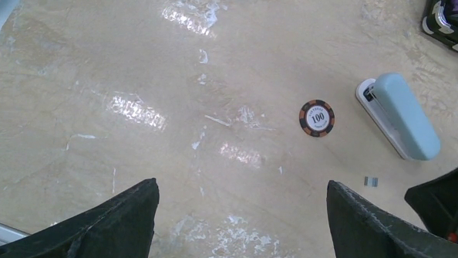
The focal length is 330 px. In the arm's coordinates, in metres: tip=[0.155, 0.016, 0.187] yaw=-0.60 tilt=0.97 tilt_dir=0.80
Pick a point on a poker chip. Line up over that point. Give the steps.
Poker chip: at (317, 114)
Going straight down, the gripper lands at: (206, 176)
Error right in the picture ≈ 0.116 m
Error up in the picture ≈ 0.065 m
Picture right, in the arm's axes = (cos(yaw), sin(yaw)) = (cos(-0.60), sin(-0.60)) = (0.825, -0.565)
Picture up, in the arm's axes = (-sin(yaw), cos(yaw)) = (0.565, 0.825)
Move = error right × picture right + error up × picture up = 0.116 × (0.825, -0.565) + 0.065 × (0.565, 0.825) = (0.132, -0.012) m
New position = tip + move = (0.155, 0.016) + (0.132, -0.012) = (0.287, 0.004) m
Length of the move = √(0.132² + (-0.012)²) = 0.133 m
Lined up before the move (within 0.02 m)? 0.133 ≥ 0.02, so no
